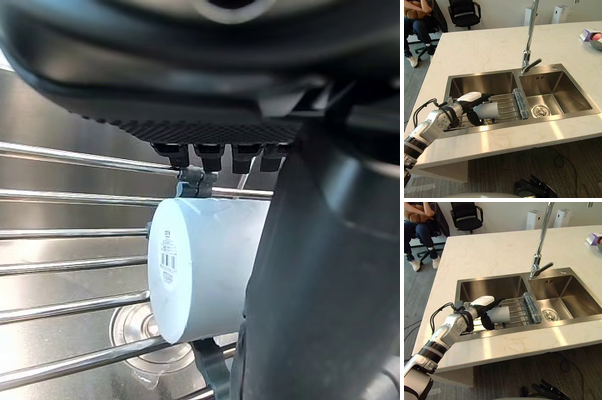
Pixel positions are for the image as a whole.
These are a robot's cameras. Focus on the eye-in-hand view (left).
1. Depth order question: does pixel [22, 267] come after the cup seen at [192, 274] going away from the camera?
yes
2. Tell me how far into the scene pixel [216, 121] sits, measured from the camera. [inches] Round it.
2 in
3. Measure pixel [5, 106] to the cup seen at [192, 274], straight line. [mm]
291 mm
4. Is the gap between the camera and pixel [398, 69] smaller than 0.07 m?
yes
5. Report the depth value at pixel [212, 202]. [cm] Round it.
11 cm
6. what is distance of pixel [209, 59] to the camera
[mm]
43 mm
